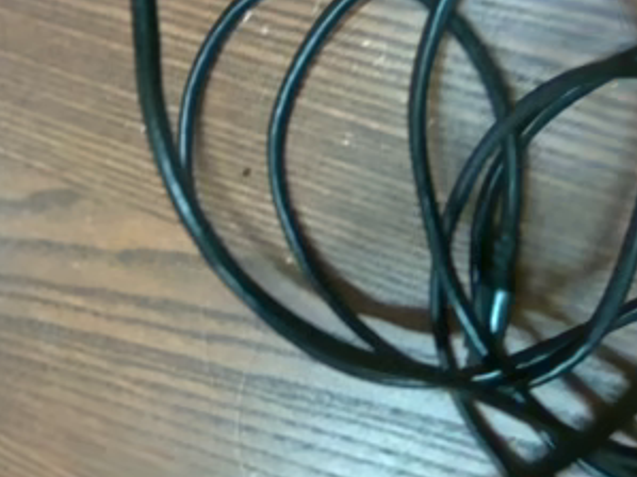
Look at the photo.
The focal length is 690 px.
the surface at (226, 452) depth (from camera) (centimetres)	24.3
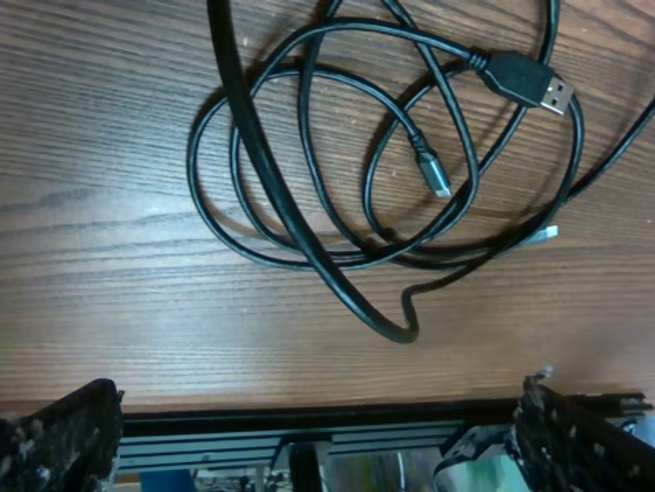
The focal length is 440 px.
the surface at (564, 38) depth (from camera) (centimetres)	19.9
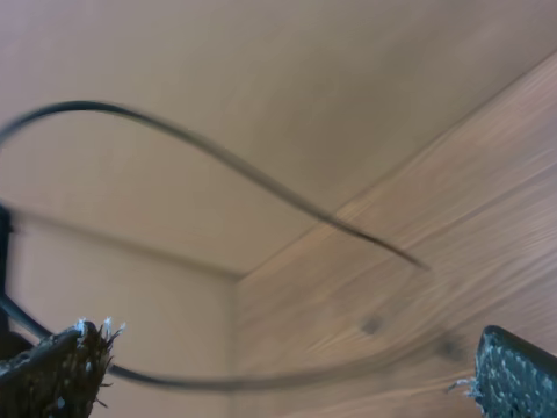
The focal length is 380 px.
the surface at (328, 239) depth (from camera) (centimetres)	84.0
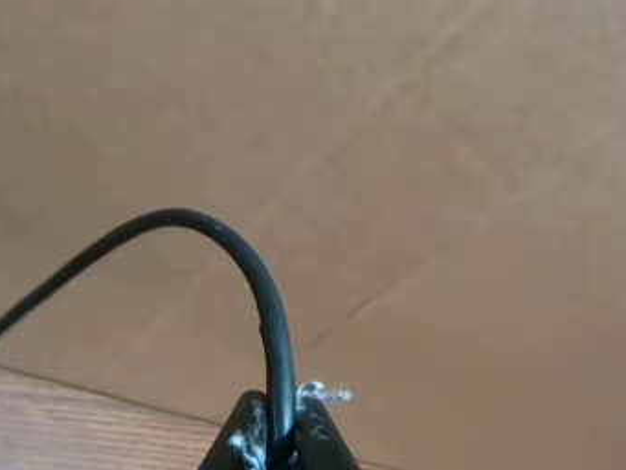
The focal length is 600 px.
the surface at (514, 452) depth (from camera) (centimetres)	75.8
